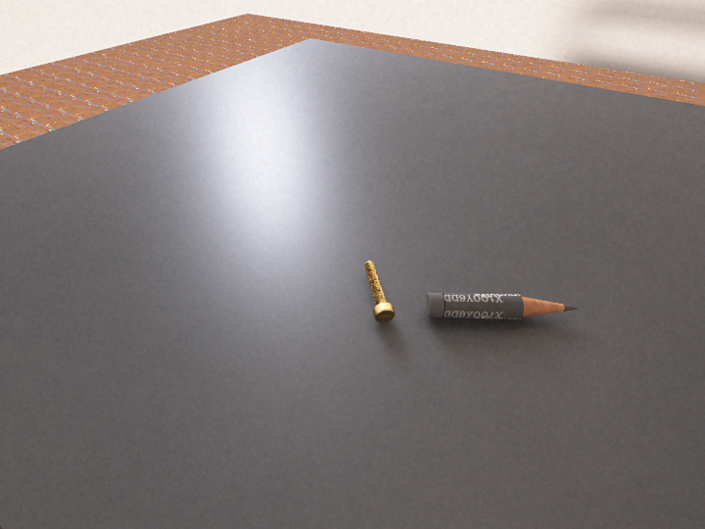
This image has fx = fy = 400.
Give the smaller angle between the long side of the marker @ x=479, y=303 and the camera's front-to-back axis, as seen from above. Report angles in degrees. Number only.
89

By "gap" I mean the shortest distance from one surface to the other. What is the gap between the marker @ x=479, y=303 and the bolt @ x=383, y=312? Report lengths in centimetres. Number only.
2.4

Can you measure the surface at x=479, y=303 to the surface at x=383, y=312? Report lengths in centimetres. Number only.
6.8

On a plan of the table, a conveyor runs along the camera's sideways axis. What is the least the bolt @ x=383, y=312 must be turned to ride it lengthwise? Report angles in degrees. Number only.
80

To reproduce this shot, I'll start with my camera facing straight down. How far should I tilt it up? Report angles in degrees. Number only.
48

